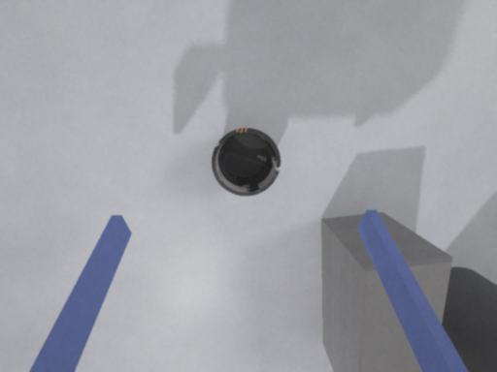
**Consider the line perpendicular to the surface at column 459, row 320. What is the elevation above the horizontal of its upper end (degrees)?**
1

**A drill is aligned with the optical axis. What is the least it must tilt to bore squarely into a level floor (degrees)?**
16

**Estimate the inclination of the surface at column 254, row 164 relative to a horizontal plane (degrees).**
0

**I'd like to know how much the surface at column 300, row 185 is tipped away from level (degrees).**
0

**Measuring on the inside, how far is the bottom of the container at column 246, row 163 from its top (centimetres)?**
2.6

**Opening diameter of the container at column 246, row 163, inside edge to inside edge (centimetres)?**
3.3

